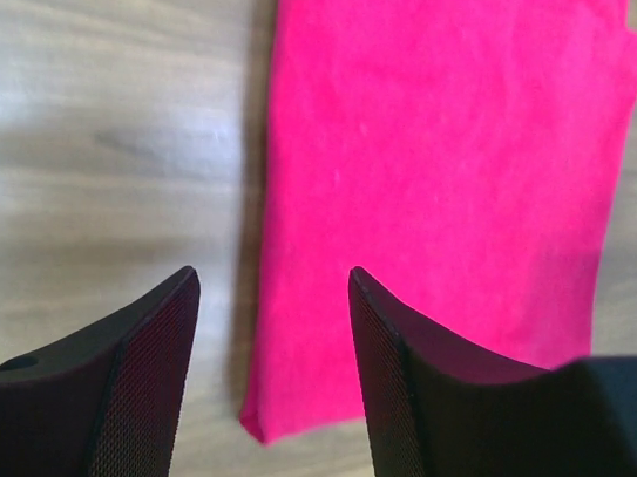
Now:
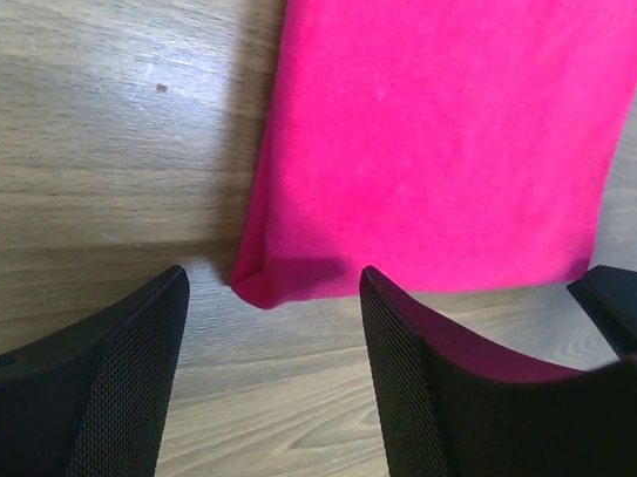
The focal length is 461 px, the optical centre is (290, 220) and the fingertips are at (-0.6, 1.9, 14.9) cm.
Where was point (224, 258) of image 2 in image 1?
[237, 404]
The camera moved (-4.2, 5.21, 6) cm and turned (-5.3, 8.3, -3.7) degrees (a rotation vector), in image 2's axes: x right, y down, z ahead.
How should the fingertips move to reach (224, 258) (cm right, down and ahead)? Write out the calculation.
Match in image 1: (237, 404)
Lens distortion: small
Corrected for the turn = (237, 404) rotated by (5.3, -8.3, 3.7) degrees = (160, 355)
Parallax in y = 355 - 258 = 97 px
Pixels from centre = 355 - 220 = 135 px
Depth = (focal length × move down - pixels from centre × move ahead) / parallax = (461 × 5.21 - 135 × 6) / 97 = (2401.81 - 810) / 97 = 1591.81 / 97 = 16.4 cm
Right of the camera = (x - centre x) × depth / focal length = (224 - 290) × 16.4 / 461 = -2.3 cm
Down from the camera = (y - centre y) × depth / focal length = (258 - 220) × 16.4 / 461 = 1.4 cm
Offset = (right, down, depth) - fingertips = (-2.3, 1.4, 16.4) - (-0.6, 1.9, 14.9) = (-1.7, -0.5, 1.5) cm
Between the fingers? maybe
